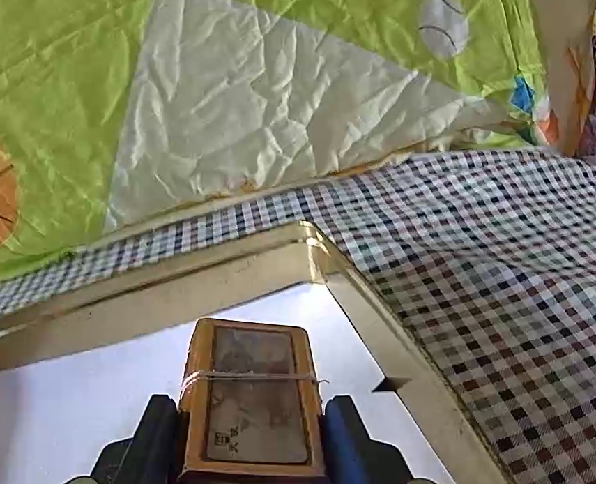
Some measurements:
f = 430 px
Query: distance from camera to the tray at (x=413, y=351)?
Result: Roughly 14.5 centimetres.
Query: distance from camera to the checked cloth at (x=592, y=346)?
Result: Roughly 18.4 centimetres.
Query: distance from camera to the brown case at (x=254, y=409)?
Result: Roughly 11.0 centimetres.
Query: distance from camera to the spot at pixel (x=452, y=271)?
Result: Roughly 25.8 centimetres.
Query: distance from camera to the spot at pixel (x=367, y=339)?
Result: Roughly 19.8 centimetres.
Query: distance from camera to the spot at pixel (x=499, y=47)?
Result: Roughly 38.1 centimetres.
